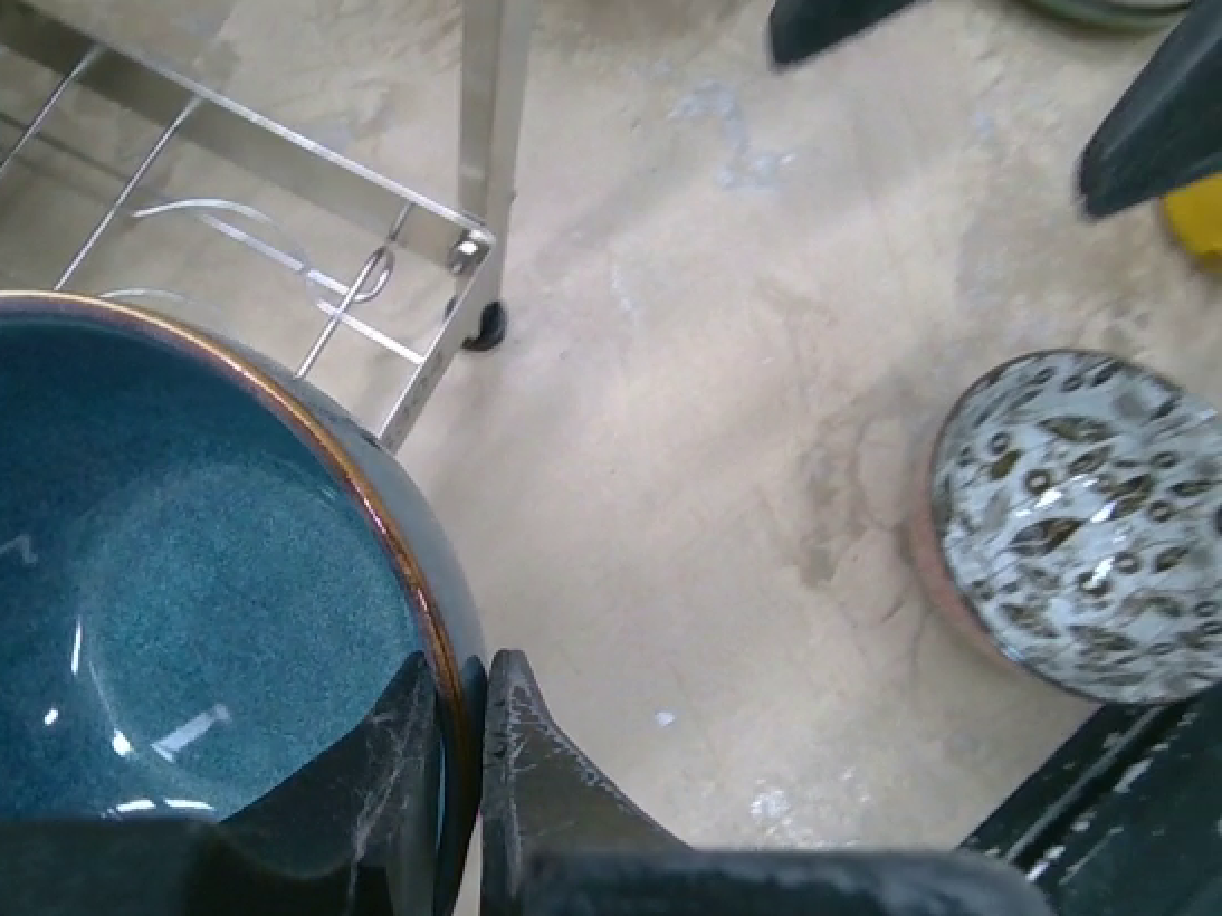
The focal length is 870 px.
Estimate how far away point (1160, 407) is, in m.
0.29
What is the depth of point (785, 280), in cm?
34.9
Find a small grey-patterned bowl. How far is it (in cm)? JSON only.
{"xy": [1066, 530], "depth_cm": 32.0}
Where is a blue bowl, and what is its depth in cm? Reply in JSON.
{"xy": [112, 573], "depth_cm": 17.6}
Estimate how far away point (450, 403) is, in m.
0.32
